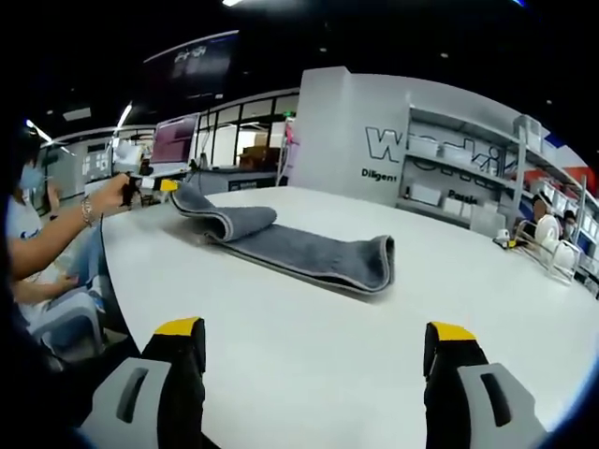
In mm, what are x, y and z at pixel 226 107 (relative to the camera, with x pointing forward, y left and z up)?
(4029, 2180, 3252)

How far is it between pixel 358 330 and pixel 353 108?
9.984 feet

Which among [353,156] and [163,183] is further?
[353,156]

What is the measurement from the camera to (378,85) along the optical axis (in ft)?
7.25

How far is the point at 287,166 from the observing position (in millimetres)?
2949

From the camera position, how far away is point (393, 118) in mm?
2286

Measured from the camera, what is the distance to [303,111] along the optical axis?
2.68 m

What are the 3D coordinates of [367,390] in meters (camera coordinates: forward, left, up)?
(0.130, -0.051, -0.141)

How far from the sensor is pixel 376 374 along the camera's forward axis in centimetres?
14.7

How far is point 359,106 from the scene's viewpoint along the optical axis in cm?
242.5

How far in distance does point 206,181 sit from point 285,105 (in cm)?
241.8

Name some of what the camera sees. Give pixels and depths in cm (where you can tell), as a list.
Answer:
- chair (70, 322)
- table (310, 374): 14.6 cm

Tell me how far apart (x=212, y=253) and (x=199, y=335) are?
0.936 feet

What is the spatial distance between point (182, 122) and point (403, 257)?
3.228 ft

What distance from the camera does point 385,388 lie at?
13.0 cm

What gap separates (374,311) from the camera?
24.1 cm

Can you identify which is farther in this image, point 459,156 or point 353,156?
point 353,156

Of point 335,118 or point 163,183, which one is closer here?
point 163,183
